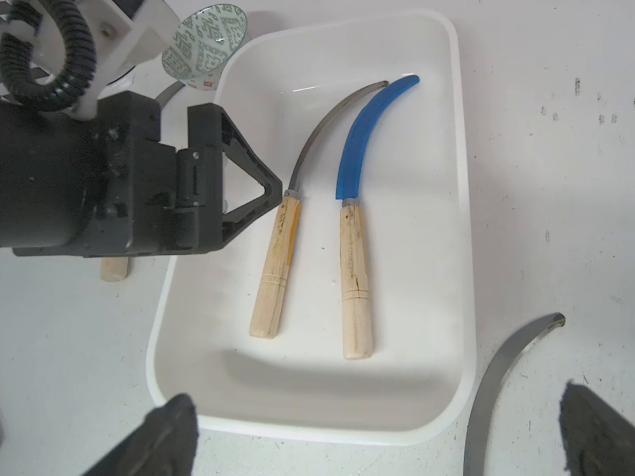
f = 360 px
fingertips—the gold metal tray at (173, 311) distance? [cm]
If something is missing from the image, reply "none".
none
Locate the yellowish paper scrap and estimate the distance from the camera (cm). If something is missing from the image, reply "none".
none
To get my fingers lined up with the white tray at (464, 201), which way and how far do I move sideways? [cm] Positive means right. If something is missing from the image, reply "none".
+8.3
